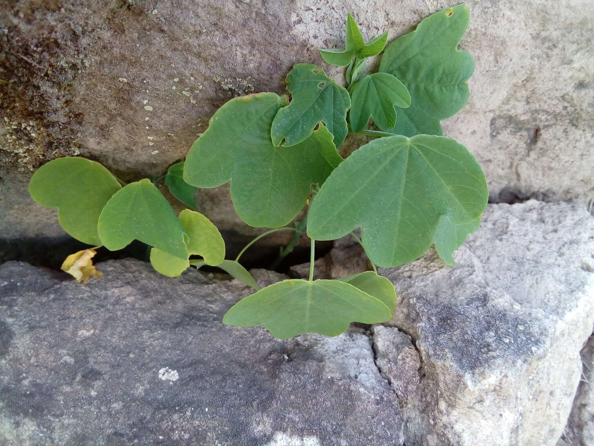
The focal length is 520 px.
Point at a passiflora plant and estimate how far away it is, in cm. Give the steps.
Position in the image: (311, 178)
Endpoints: (65, 264), (467, 100)
Apparent span = √((467 − 65)² + (264 − 100)²) = 434 px
True span ≈ 16.8 cm
Distance = focal length × true span ÷ apparent span = 520 × 16.8 ÷ 434 = 20.1 cm
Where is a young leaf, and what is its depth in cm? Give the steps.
Position in the image: (400, 195)
Endpoints: (309, 222), (481, 170)
Apparent span = √((481 − 309)² + (222 − 170)²) = 180 px
True span ≈ 6.6 cm
Distance = focal length × true span ÷ apparent span = 520 × 6.6 ÷ 180 = 19.1 cm
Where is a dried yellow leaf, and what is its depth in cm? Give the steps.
Position in the image: (81, 266)
Endpoints: (65, 260), (103, 273)
Apparent span = √((103 − 65)² + (273 − 260)²) = 40 px
True span ≈ 1.7 cm
Distance = focal length × true span ÷ apparent span = 520 × 1.7 ÷ 40 = 22.1 cm
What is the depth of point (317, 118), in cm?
19.9
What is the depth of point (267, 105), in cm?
19.7
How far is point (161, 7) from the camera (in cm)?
18.6
